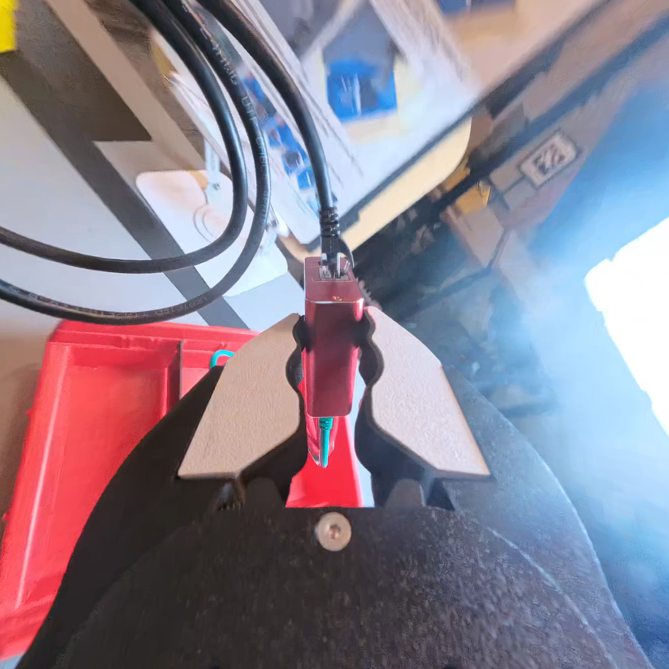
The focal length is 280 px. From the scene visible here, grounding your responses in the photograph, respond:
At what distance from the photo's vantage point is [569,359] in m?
1.008

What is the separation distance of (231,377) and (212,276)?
39.0cm

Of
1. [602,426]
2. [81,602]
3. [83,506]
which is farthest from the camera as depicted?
[602,426]

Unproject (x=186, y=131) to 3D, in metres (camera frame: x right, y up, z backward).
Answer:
(-0.272, 0.373, -0.515)

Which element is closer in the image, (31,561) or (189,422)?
(189,422)

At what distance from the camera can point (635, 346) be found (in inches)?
12.23

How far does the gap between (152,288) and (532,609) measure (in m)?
0.443

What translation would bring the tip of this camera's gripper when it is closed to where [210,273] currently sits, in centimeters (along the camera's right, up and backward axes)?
(-19.0, 8.6, -28.8)

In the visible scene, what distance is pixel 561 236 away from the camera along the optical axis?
1.012 ft

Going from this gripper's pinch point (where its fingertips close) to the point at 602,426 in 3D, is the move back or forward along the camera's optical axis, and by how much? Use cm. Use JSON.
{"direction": "forward", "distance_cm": 71.0}

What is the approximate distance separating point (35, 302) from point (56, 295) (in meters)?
0.274

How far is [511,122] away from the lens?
1.069m

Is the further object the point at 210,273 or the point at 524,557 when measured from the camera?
the point at 210,273

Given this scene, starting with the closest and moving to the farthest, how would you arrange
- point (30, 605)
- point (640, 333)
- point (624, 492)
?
point (30, 605), point (640, 333), point (624, 492)

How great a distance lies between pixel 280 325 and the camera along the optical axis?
0.378 feet

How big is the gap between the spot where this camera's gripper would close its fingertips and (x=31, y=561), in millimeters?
293

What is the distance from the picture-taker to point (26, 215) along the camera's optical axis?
32.1cm

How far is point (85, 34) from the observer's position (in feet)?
1.496

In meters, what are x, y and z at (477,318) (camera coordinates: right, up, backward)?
(1.201, 0.133, -2.358)

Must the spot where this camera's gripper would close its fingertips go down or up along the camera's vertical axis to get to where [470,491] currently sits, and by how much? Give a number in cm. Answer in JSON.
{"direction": "down", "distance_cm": 4.2}

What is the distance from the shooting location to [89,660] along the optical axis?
3.7 cm

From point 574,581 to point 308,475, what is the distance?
37.8 centimetres

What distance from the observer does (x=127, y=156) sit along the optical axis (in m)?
0.423

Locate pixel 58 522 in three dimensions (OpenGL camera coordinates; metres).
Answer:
(-0.246, -0.168, -0.250)

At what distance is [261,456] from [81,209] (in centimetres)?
46.4

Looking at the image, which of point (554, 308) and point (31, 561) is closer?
point (31, 561)

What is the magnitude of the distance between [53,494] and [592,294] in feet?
2.008
